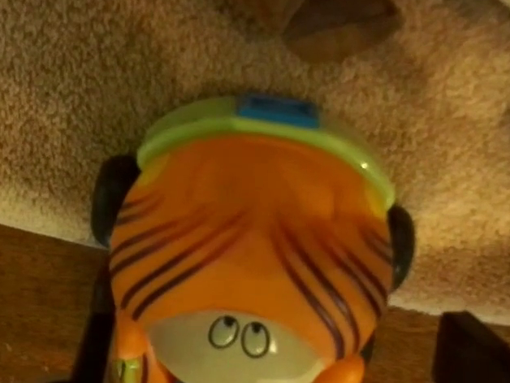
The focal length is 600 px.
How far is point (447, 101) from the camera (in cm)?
16.9
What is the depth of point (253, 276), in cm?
14.6
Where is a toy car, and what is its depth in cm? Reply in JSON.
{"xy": [253, 232], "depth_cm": 14.6}
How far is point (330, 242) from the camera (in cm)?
14.8
